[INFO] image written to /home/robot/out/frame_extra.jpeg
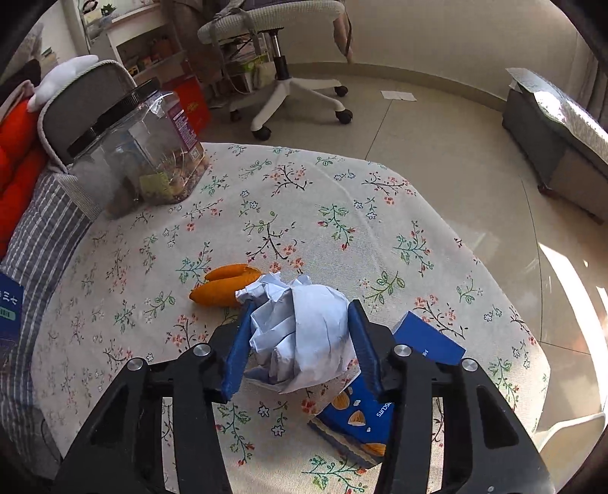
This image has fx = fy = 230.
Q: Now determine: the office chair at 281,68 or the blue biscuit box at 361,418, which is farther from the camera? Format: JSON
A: {"value": "office chair"}
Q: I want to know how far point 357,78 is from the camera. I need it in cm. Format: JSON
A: {"value_cm": 112.5}
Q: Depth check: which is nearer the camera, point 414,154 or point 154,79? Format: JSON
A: {"value": "point 154,79"}
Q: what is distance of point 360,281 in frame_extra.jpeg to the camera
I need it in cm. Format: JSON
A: {"value_cm": 18.5}
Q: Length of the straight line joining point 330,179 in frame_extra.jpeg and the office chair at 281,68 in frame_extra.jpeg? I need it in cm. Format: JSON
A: {"value_cm": 84.6}
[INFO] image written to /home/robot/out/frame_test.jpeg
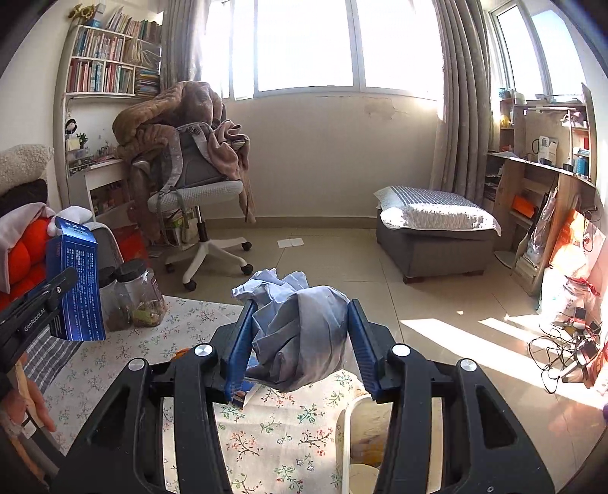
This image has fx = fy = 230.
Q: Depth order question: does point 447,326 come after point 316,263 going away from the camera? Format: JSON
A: {"value": false}
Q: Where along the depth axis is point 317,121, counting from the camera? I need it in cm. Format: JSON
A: {"value_cm": 153.7}
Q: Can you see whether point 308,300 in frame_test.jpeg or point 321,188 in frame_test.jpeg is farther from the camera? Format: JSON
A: {"value": "point 321,188 in frame_test.jpeg"}
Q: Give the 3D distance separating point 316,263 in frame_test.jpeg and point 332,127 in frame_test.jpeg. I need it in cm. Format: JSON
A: {"value_cm": 99.3}
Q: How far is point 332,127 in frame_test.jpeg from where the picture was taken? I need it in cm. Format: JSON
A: {"value_cm": 154.2}
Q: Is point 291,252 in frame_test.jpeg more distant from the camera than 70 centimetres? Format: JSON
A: {"value": true}
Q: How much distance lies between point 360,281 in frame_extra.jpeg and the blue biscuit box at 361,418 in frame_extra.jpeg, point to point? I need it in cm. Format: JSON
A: {"value_cm": 10.7}
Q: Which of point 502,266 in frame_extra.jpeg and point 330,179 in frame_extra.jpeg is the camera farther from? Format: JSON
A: {"value": "point 502,266 in frame_extra.jpeg"}
